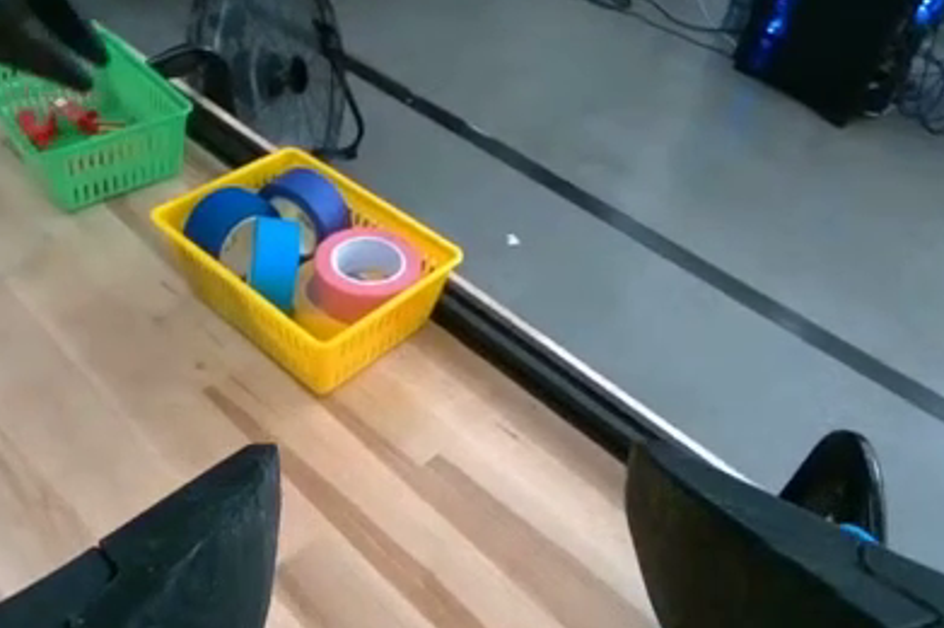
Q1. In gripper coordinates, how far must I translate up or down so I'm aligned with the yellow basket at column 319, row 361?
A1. 97 millimetres down

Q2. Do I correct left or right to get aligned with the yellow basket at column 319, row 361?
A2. left

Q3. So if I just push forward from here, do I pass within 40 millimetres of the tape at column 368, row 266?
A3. no

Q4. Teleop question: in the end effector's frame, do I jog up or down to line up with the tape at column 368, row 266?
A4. down

